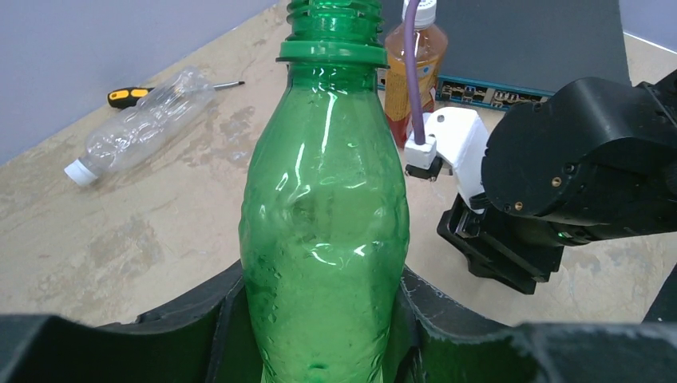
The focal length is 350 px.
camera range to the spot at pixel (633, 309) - 33.9 cm
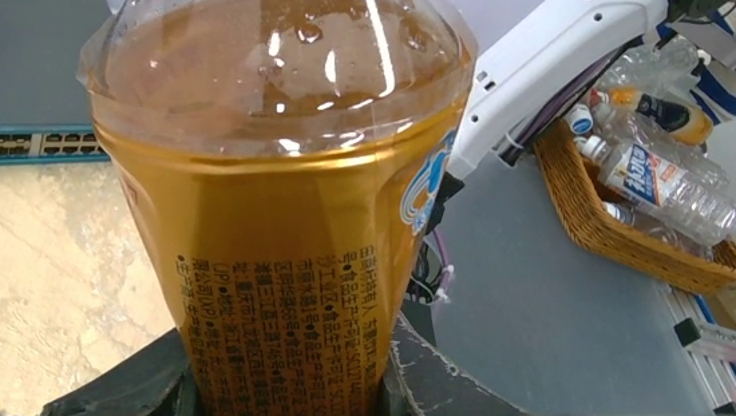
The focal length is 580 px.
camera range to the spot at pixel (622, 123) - 84.0 cm
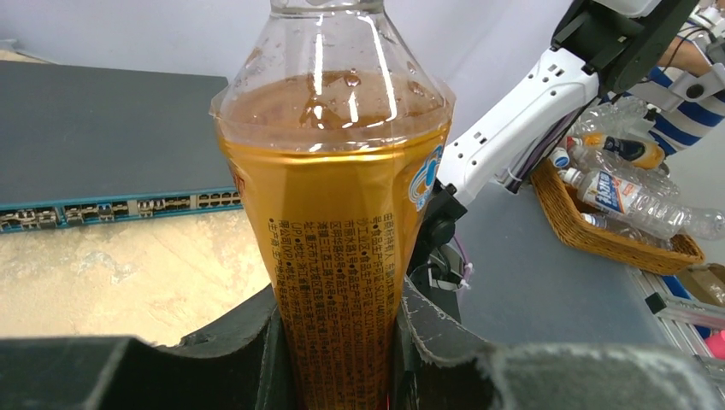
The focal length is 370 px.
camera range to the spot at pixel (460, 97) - 68.7 cm
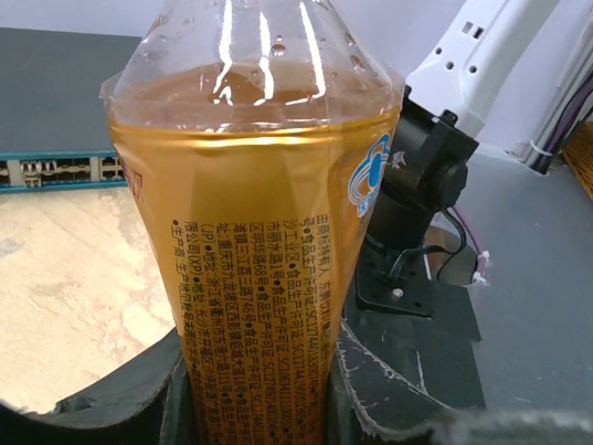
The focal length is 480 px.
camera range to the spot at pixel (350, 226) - 8.6 cm
